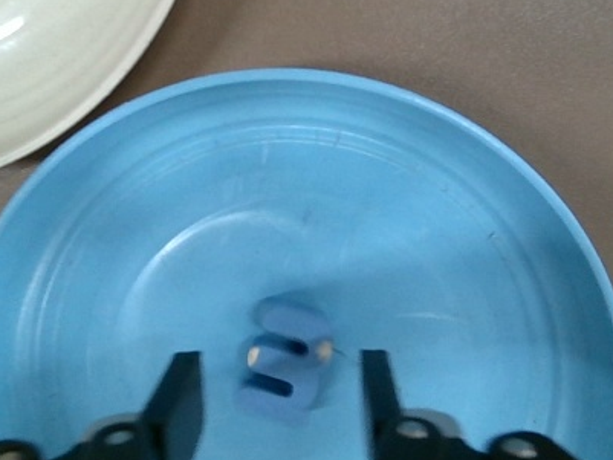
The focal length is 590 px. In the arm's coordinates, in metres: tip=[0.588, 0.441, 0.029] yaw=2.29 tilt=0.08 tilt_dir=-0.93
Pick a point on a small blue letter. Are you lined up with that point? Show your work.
Small blue letter: pixel (283, 355)
Where the gripper would land: (287, 352)
Offset right in the image ~ -0.001 m
Offset up in the image ~ -0.002 m
Image right, in the arm's axes = (cos(yaw), sin(yaw)) = (cos(2.29), sin(2.29)) = (-0.659, 0.752)
Image up, in the arm's axes = (-sin(yaw), cos(yaw)) = (-0.752, -0.659)
Move = offset right * image right + offset up * image up = -0.001 * (-0.659, 0.752) + (-0.002) * (-0.752, -0.659) = (0.002, 0.001) m
Target = tip + move = (0.588, 0.441) + (0.002, 0.001) = (0.590, 0.442) m
Distance to move = sqrt(0.002**2 + 0.001**2) = 0.002 m
Lined up (within 0.02 m)? 0.002 < 0.02, so yes
